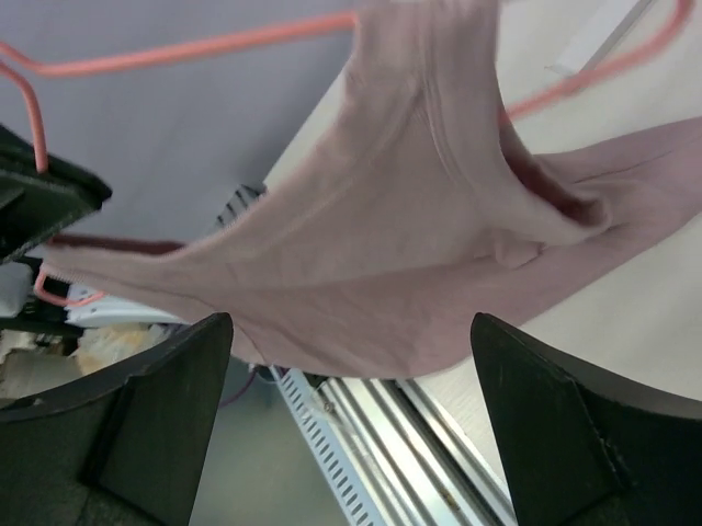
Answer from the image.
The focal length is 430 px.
In camera coordinates, the spot at pixel column 461, row 438 has a depth of 417 mm.
Relative to the spot at pixel column 559, row 129, the spot at pixel column 250, row 420 is further back by 164 mm.
Measured from the camera, the spot at pixel column 459, row 315 is 439 mm away.
In this image, the depth of the spot at pixel column 97, row 492 is roughly 72 mm.
The spot at pixel column 6, row 206 appears at a camera distance of 208 mm.
The spot at pixel column 117, row 43 has a depth from the camera of 554 mm.
The distance separating the spot at pixel column 459, row 315 and the spot at pixel column 117, row 43 is roughly 551 mm.
